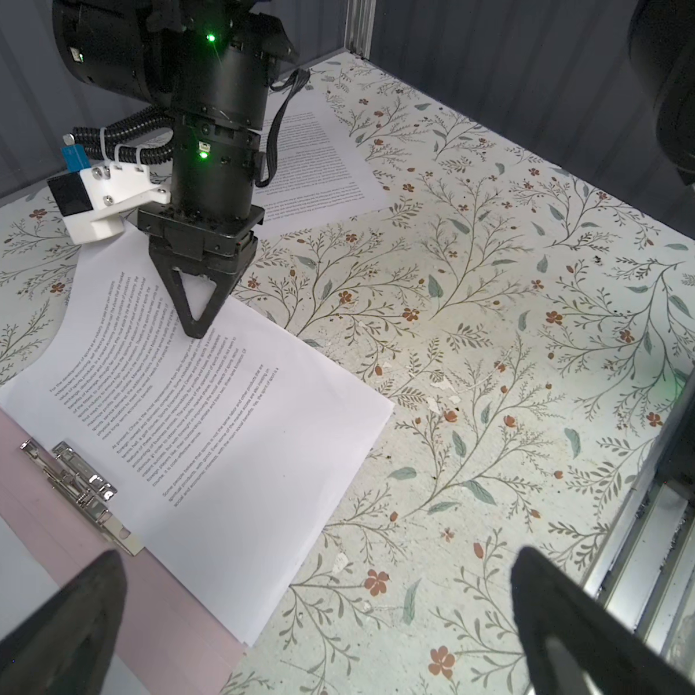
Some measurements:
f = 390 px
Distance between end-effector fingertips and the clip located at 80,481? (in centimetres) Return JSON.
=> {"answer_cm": 30.7}
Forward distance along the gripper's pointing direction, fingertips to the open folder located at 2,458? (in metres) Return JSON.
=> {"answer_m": 0.199}
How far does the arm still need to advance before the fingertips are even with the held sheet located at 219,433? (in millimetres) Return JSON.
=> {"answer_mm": 223}
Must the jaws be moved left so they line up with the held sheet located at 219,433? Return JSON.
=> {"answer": true}
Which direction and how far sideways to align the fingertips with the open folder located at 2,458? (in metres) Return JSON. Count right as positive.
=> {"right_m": -0.265}
